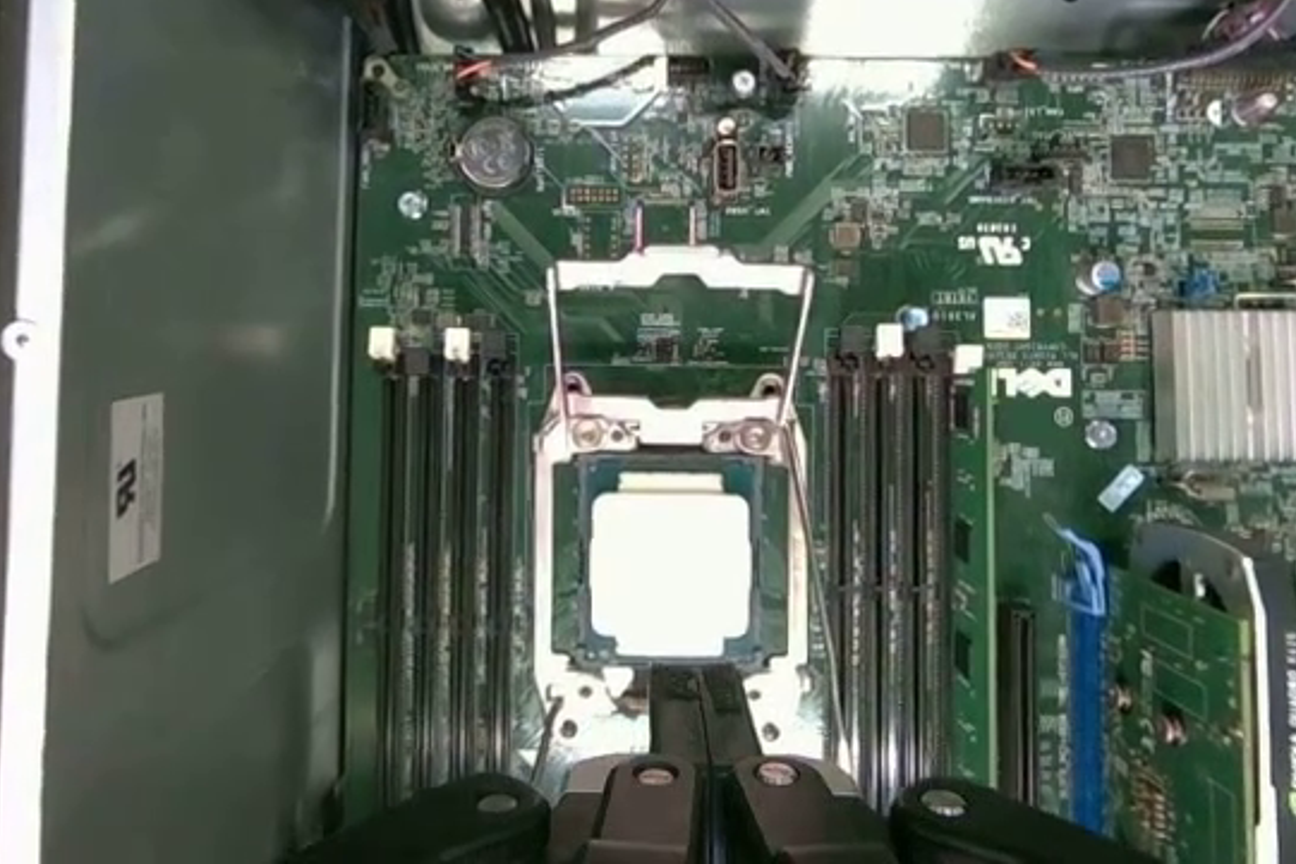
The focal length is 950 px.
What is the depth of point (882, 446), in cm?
26.0
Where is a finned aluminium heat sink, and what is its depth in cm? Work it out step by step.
Position in the image: (1246, 388)
Endpoints: (1246, 309), (1246, 463)
Span in the image = 463 − 309 = 154 px
Real span ≈ 4.1 cm
Depth = focal length × real span / span in the image = 950 × 4.1 / 154 = 25.3 cm
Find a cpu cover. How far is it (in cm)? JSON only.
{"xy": [609, 271], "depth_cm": 26.6}
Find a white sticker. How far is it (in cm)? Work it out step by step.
Position in the image: (137, 489)
Endpoints: (136, 398), (136, 570)
Span in the image = 570 − 398 = 172 px
Real span ≈ 3.0 cm
Depth = focal length × real span / span in the image = 950 × 3.0 / 172 = 16.6 cm
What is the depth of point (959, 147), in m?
0.269
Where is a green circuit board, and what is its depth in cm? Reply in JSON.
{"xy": [870, 197], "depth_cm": 26.9}
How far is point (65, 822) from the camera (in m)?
0.141
